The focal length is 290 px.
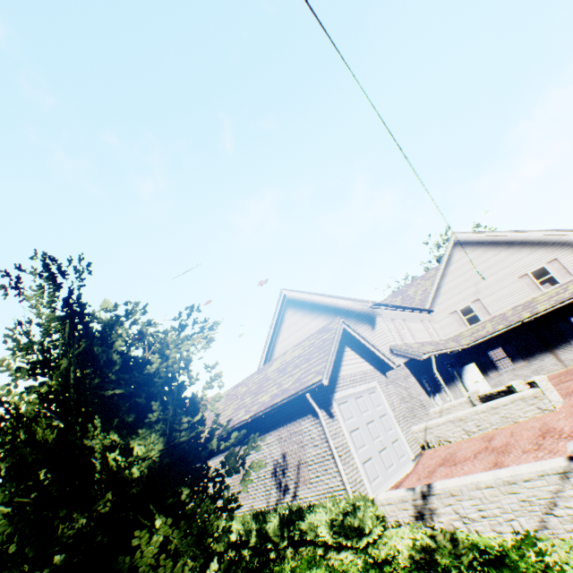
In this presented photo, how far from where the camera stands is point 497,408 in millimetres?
10047

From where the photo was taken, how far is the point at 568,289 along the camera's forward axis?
57.9ft

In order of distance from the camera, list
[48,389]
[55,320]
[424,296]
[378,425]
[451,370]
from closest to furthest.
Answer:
[48,389]
[55,320]
[378,425]
[451,370]
[424,296]

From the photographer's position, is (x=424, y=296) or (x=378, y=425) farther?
(x=424, y=296)

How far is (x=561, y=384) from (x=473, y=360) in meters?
9.50

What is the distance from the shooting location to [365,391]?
11.4 meters

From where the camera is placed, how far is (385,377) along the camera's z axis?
12.9 meters

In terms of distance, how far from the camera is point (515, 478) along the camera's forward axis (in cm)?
578

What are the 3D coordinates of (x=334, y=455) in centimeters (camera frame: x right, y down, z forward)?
(142, 502, 852)

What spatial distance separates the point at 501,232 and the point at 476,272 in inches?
126

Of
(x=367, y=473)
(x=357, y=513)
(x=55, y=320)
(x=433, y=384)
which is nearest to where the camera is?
(x=55, y=320)

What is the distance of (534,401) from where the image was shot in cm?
942

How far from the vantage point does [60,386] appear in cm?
341

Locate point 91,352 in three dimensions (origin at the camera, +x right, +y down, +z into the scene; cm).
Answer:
(-245, 83, 360)

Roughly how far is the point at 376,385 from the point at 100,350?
10962mm

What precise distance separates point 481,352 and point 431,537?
18121 mm

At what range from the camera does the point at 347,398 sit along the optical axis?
10.4 m

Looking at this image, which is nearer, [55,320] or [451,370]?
[55,320]

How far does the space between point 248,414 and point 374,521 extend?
556 cm

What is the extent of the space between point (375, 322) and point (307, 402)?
26.4 feet

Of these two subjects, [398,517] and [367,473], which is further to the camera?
[367,473]

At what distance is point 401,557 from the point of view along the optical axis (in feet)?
20.5

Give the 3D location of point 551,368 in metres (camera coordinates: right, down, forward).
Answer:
(16.88, 5.23, 18.28)
